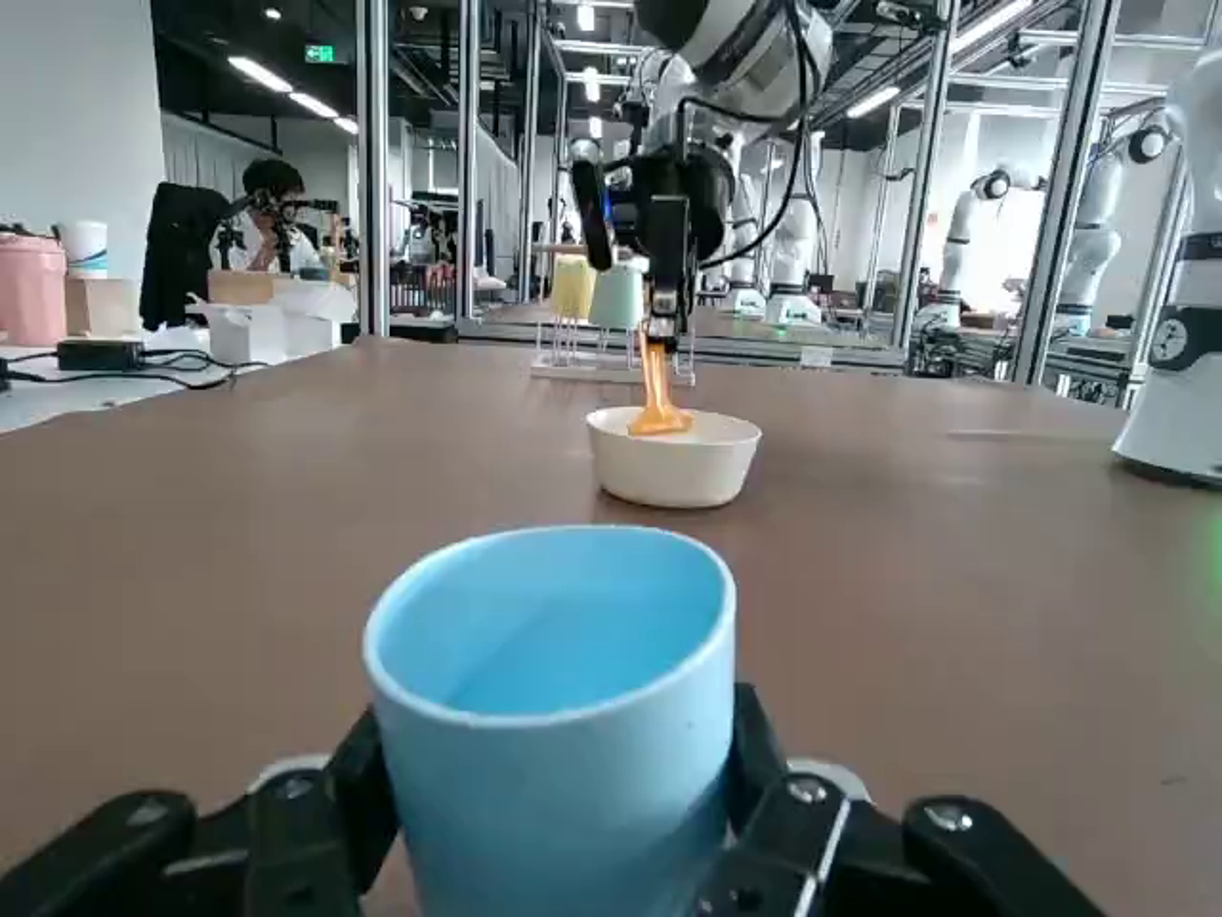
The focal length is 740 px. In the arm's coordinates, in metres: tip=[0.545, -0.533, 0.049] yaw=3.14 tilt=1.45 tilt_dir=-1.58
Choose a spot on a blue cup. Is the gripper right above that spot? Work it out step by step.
Blue cup: at (548, 719)
Spot straight below the gripper: (566, 914)
Gap right in the picture ≈ -0.001 m
Gap up in the picture ≈ -0.052 m, ignoring height (the point only appears above the landing spot because of the viewpoint)
Picture right, in the arm's axes = (cos(yaw), sin(yaw)) = (cos(3.14), sin(3.14)) = (-1.000, 0.002)
Picture up, in the arm's axes = (-sin(yaw), cos(yaw)) = (-0.002, -1.000)
Move = gap right · picture right + gap up · picture up = -0.001 · (-1.000, 0.002) + (-0.052) · (-0.002, -1.000) = (0.001, 0.052) m
New position = tip + move = (0.545, -0.533) + (0.001, 0.052) = (0.546, -0.481) m
Distance to move = √(0.001² + 0.052²) = 0.052 m
Lined up (within 0.02 m)? 0.052 ≥ 0.02, so no
